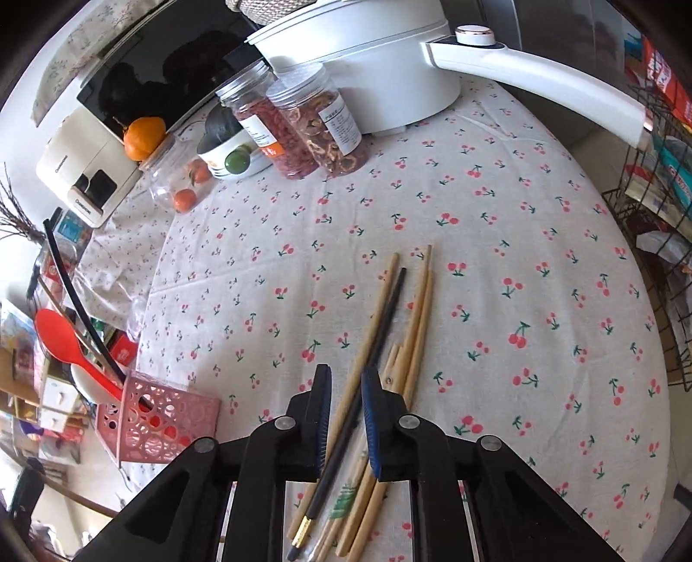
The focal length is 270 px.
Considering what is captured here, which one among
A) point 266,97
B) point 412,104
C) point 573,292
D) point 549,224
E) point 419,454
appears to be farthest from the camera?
point 412,104

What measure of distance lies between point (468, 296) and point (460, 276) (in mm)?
16

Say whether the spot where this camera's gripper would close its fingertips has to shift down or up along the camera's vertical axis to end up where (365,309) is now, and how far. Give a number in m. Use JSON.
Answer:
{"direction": "up", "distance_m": 0.033}

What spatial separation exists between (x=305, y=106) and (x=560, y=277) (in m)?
0.243

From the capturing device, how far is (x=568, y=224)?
150 millimetres

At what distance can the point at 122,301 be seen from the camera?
0.572 m

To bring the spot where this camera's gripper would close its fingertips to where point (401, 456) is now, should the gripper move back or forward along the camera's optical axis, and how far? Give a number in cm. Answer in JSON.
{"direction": "back", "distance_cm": 6.1}

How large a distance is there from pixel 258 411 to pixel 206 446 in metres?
0.143

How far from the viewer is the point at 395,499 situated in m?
0.134

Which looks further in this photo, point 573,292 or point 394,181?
point 394,181

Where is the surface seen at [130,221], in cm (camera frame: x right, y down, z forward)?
(-52.0, -19.8, 45.6)

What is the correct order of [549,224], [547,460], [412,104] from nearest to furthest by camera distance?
[547,460]
[549,224]
[412,104]

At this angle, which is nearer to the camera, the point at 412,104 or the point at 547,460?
the point at 547,460

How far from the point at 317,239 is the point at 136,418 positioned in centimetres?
21.5

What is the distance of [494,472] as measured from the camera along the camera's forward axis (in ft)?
0.176

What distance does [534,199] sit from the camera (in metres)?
0.169

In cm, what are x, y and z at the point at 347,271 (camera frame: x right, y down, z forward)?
(-0.1, -2.7, 21.4)

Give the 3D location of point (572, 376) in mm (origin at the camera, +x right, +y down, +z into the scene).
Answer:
(141, 45, 118)

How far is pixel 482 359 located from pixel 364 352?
7.9cm

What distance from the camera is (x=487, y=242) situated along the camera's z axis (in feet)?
0.576

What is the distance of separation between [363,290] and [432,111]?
0.716 ft

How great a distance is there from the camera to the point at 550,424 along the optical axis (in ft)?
0.376

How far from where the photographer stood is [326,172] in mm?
273

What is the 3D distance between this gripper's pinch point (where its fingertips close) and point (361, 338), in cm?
6.0

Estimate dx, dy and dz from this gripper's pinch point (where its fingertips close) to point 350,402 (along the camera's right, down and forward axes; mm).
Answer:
(0, 28, 39)

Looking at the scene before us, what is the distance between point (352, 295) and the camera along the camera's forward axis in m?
0.204

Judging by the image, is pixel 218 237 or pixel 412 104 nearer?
pixel 412 104
